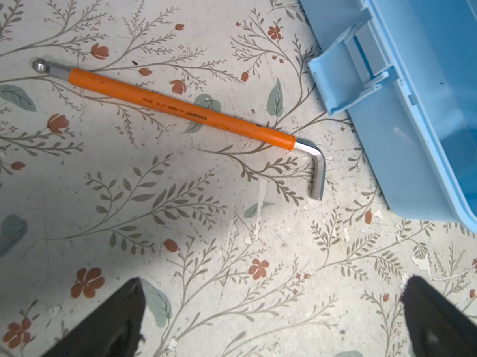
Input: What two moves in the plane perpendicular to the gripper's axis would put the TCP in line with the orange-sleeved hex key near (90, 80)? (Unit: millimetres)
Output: left: 116, then up: 43
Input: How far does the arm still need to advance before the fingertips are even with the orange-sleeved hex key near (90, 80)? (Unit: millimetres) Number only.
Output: 110
